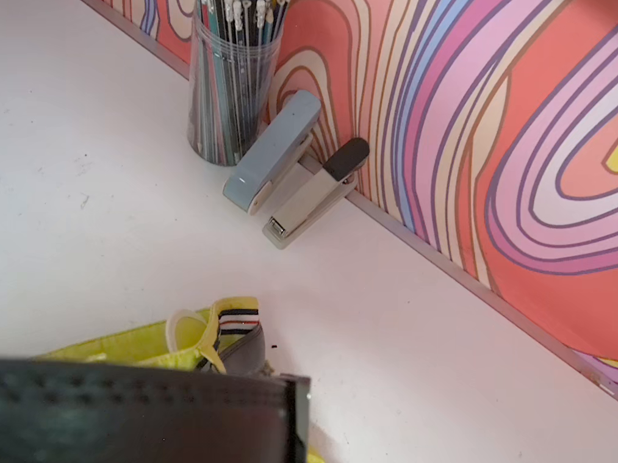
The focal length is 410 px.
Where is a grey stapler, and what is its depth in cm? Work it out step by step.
Position in the image: (285, 138)
Edges: (234, 203), (318, 99)
Size in pixels = sqrt((318 - 234)**2 + (203 - 99)**2) = 134 px
Actual size ~ 15.4 cm
Distance from the camera = focal length * actual size / size in pixels = 410 * 15.4 / 134 = 47.1 cm
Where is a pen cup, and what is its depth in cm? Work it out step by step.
Position in the image: (233, 69)
Edges: (190, 86), (265, 104)
Size in pixels = sqrt((265 - 190)**2 + (104 - 86)**2) = 77 px
Actual size ~ 7.9 cm
Distance from the camera = focal length * actual size / size in pixels = 410 * 7.9 / 77 = 42.1 cm
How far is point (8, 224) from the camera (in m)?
0.407
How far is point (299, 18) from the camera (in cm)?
44.6
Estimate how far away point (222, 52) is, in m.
0.373
